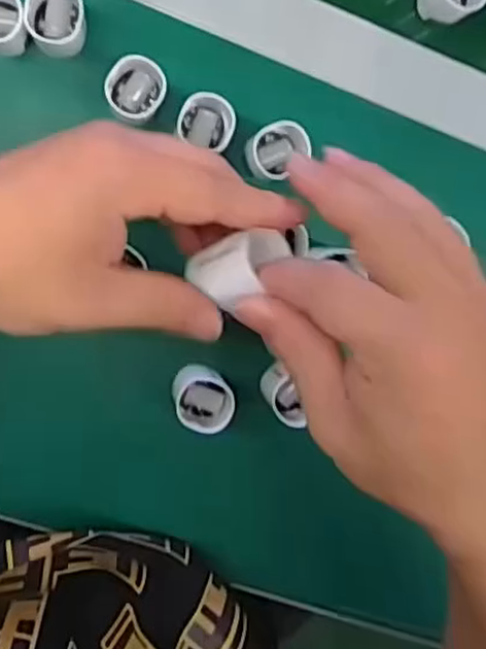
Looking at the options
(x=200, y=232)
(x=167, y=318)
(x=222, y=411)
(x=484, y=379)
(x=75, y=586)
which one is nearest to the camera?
(x=484, y=379)

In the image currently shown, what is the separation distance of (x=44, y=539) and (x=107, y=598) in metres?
0.064

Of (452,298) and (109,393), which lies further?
(109,393)

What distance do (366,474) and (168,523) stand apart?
0.187m

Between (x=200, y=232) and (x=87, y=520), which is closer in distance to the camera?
(x=200, y=232)

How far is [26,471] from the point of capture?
42.1 centimetres

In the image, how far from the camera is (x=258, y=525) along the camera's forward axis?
0.430 meters

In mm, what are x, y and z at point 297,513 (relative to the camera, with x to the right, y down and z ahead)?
(32, 112, 436)

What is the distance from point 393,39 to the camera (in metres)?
0.402

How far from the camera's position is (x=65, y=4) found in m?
0.354

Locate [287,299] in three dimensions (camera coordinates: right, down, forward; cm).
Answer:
(1.7, -1.0, 26.7)

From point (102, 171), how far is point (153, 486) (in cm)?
23.3

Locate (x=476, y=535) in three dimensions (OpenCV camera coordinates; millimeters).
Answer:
(86, 77, 270)

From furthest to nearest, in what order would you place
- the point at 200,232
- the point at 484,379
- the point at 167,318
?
the point at 200,232 > the point at 167,318 > the point at 484,379

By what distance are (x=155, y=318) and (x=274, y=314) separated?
46 millimetres

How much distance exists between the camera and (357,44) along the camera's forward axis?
1.323 feet

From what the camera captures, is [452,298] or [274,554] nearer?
[452,298]

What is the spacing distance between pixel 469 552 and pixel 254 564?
17.7 cm

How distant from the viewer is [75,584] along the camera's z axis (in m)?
0.349

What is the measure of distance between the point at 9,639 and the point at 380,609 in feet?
0.930

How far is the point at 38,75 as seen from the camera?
37.5cm

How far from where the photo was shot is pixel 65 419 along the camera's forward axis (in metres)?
0.422

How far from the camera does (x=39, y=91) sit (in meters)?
0.378
